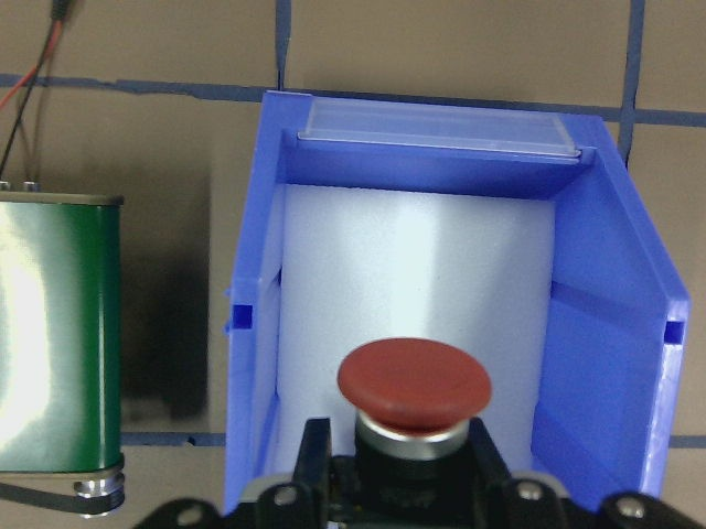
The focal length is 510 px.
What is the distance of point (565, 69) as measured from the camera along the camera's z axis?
1.138 ft

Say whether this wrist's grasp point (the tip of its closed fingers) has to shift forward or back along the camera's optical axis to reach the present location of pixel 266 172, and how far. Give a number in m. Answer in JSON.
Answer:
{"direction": "forward", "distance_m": 0.091}

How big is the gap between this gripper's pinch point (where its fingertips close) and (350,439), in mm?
29

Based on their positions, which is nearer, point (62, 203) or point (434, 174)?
point (62, 203)

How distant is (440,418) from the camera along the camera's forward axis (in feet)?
0.417

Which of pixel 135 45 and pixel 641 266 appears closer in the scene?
pixel 641 266

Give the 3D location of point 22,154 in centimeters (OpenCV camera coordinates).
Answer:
(-21.5, -7.1, 33.0)

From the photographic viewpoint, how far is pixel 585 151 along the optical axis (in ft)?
0.937

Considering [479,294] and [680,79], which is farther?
[680,79]

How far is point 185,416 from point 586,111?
348mm

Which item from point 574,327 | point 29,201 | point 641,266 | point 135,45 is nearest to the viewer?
point 641,266

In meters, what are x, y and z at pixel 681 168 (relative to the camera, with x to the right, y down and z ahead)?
(0.230, -0.068, 0.360)

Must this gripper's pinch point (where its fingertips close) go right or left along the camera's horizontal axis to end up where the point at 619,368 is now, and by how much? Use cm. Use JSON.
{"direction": "right", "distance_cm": 12.2}

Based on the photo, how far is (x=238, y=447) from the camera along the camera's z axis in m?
0.220

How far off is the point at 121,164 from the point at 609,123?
33.0cm

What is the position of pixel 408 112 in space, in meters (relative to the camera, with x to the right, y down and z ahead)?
(0.031, -0.088, 0.296)

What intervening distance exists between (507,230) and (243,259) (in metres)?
0.181

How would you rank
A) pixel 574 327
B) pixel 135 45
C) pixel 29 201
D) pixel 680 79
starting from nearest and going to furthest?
1. pixel 29 201
2. pixel 574 327
3. pixel 135 45
4. pixel 680 79

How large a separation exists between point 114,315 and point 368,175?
165 millimetres

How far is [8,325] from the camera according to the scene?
0.273 metres

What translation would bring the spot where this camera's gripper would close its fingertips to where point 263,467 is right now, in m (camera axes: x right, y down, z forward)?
(-0.059, 0.046, 0.102)

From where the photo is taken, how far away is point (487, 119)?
29.8cm

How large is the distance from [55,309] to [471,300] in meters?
0.242

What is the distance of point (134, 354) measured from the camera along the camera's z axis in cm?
35.1

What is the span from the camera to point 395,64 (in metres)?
0.339

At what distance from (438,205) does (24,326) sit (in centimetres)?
24.4

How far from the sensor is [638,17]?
13.60 inches
